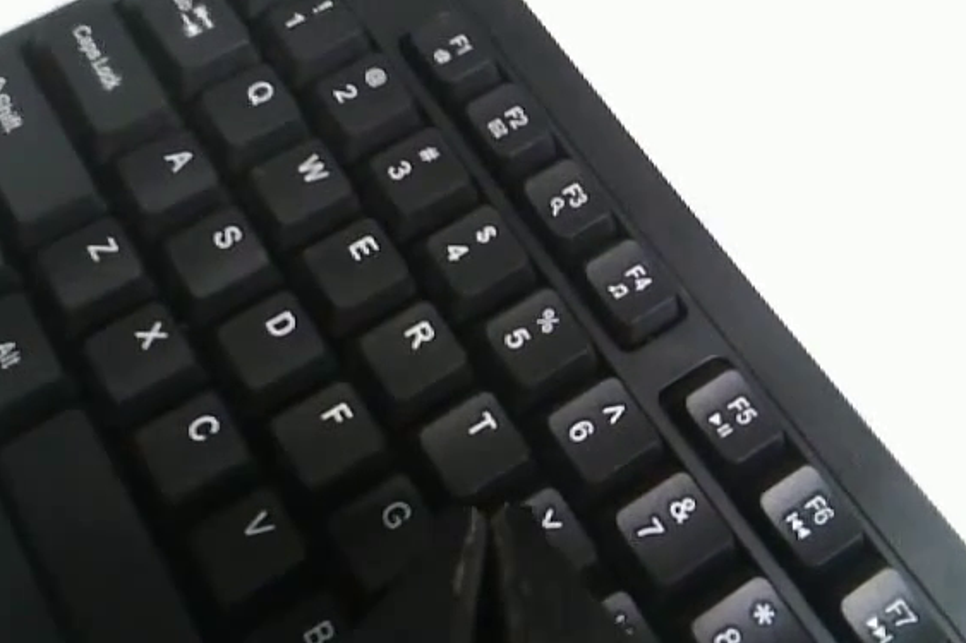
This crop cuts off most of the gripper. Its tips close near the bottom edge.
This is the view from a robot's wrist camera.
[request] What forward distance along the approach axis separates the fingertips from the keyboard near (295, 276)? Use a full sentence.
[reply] The fingertips would come level with the keyboard after a forward move of 1.6in.
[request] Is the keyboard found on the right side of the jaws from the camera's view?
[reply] No.
